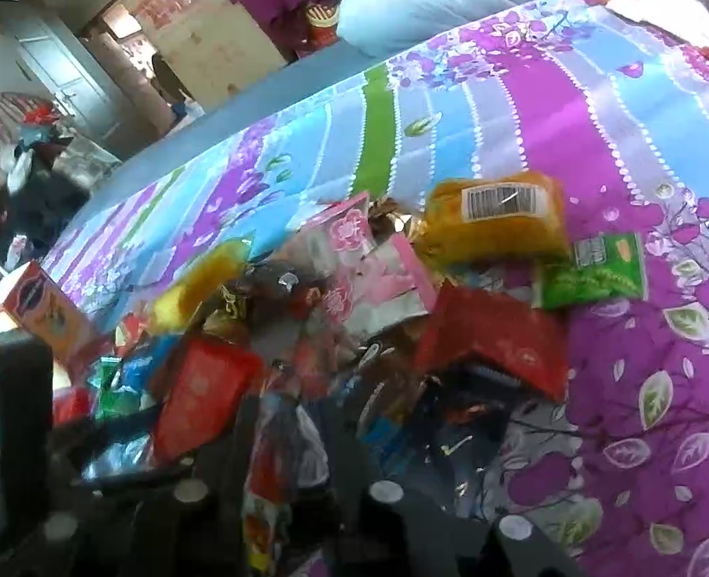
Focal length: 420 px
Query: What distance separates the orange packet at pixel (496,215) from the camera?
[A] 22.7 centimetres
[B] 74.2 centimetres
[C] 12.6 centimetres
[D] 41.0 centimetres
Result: [A]
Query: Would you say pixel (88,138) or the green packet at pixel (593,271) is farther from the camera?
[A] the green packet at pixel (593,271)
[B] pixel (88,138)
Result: [B]
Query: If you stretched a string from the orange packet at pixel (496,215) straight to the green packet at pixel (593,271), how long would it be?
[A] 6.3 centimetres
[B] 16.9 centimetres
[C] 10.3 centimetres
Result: [A]
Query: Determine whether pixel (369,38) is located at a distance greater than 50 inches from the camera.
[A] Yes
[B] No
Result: [B]
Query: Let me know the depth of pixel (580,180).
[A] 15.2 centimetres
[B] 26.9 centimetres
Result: [B]
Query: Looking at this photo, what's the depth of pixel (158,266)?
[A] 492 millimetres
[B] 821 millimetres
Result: [A]
